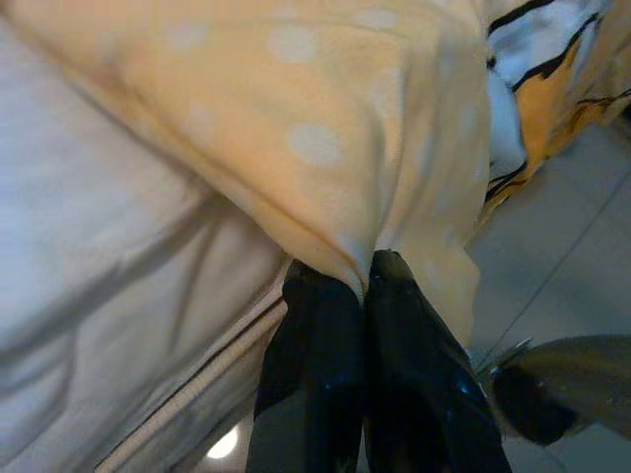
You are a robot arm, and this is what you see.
(1) Work out how far point column 70, row 363 is from point column 330, row 172. Use mm. Answer in a sentence.
Solution: The distance is about 175 millimeters.
(2) At what distance from the camera does point column 330, row 172 appear? Use mm. Tell me briefly.
Solution: 70 millimeters from the camera.
(3) If I'm looking through this camera, how far away is point column 189, row 391? Use mm. Answer in a sentence.
Solution: Its depth is about 248 millimeters.
(4) Does point column 411, row 279 appear deeper in the image than point column 70, row 363? Yes or no?
Solution: No.
